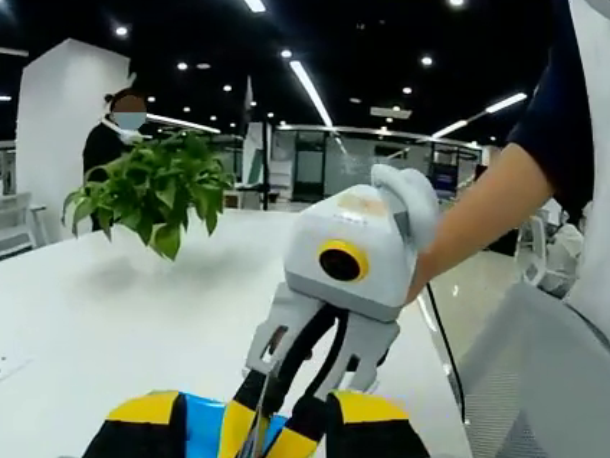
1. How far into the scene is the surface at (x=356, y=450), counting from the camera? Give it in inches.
2.6 in
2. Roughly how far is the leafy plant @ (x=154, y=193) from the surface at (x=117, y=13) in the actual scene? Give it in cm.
325.5 cm
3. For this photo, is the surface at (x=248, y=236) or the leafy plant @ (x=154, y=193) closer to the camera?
the leafy plant @ (x=154, y=193)
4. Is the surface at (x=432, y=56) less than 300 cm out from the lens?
no
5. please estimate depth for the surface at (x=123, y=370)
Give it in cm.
30.5 cm
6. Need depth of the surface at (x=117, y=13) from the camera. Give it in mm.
2195 mm
